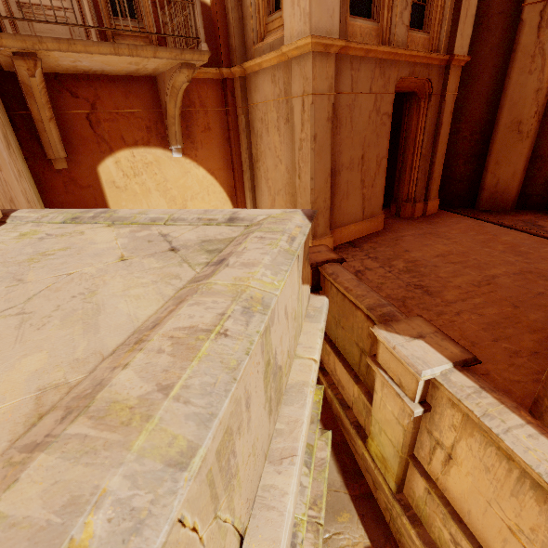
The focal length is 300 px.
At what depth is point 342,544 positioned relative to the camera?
11.8 ft

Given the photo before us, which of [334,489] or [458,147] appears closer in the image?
[334,489]

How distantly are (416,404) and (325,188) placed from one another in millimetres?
5728

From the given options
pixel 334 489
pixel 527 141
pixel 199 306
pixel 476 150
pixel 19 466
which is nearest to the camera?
pixel 19 466

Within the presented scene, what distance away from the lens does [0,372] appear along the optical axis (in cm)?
97

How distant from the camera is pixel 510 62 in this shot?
9.05m

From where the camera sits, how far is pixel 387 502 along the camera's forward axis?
364 cm

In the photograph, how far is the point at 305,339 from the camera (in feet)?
7.82

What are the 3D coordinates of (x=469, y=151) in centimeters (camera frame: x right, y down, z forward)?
(694, -432, 1058)

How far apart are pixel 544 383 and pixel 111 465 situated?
2882 millimetres

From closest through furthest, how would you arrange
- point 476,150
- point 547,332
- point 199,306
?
point 199,306 < point 547,332 < point 476,150

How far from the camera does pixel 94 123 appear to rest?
6.99m

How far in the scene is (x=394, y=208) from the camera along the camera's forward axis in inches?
420

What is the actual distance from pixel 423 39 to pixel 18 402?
11.1 meters

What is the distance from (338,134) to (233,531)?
7.71 m

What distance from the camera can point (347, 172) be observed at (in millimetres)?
7835

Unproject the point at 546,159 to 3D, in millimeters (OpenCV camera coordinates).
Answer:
(8875, -3723, 9692)

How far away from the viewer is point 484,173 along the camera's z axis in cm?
1040

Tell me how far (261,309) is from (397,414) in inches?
98.1

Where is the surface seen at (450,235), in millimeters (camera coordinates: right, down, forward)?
(5102, -1108, 8607)

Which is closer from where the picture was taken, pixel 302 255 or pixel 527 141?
pixel 302 255

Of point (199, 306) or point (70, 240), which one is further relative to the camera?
point (70, 240)

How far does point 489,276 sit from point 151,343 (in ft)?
23.8
